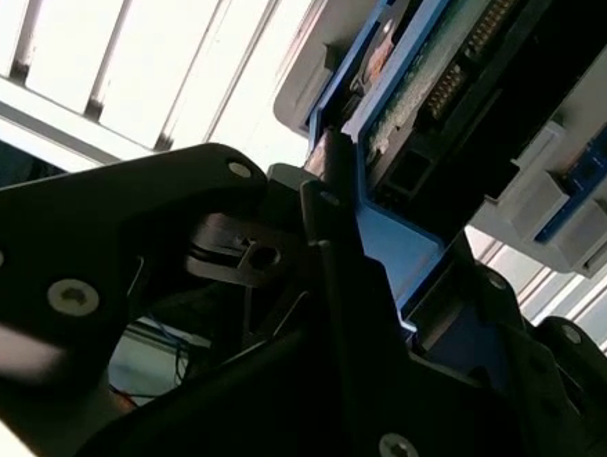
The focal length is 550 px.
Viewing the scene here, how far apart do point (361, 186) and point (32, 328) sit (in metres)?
0.09

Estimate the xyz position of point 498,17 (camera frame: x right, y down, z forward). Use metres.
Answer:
(0.041, -0.044, 0.111)

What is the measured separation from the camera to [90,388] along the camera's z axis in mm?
75

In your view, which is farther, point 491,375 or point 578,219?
point 578,219

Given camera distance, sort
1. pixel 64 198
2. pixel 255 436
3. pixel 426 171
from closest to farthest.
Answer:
1. pixel 255 436
2. pixel 64 198
3. pixel 426 171

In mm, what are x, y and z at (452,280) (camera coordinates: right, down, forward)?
(36, 13, 131)

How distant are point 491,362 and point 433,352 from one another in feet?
0.09

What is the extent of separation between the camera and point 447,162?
0.413 feet

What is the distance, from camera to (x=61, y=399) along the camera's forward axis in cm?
7.3

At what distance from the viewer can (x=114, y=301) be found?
0.08m

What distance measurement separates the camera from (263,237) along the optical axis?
0.365ft

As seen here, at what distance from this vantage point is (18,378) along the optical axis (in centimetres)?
7.1

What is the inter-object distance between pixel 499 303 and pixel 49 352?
8.8 centimetres

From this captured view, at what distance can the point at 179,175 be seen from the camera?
10.5cm

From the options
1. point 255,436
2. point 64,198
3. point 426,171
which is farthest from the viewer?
point 426,171

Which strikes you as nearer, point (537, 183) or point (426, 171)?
point (426, 171)

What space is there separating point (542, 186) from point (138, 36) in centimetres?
22.4

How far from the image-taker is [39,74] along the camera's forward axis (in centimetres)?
29.2

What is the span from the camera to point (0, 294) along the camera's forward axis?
0.232 feet

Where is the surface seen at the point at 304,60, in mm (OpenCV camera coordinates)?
(1, -83, 270)

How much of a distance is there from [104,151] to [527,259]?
10.13 inches

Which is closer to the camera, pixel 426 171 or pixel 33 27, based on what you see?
pixel 426 171

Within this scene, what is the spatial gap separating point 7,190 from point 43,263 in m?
0.02
